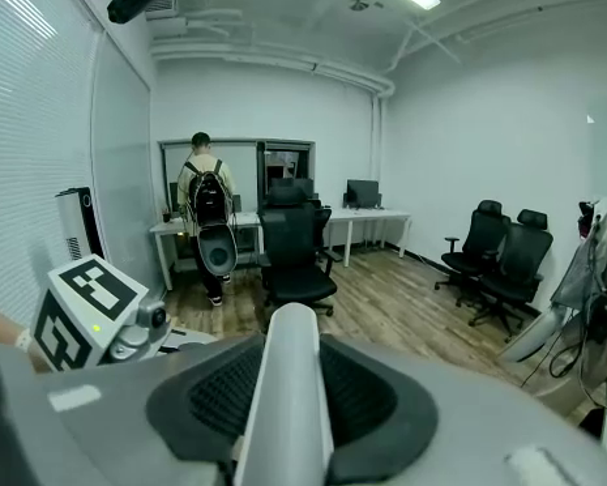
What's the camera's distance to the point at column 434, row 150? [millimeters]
Somewhere near 2593mm.
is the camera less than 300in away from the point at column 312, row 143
Yes.
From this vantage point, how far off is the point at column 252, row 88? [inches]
I'd estimate 92in.
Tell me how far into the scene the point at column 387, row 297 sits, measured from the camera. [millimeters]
I'd estimate 2186mm.
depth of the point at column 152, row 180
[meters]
Around 1.97m.
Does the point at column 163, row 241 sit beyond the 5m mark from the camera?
No.
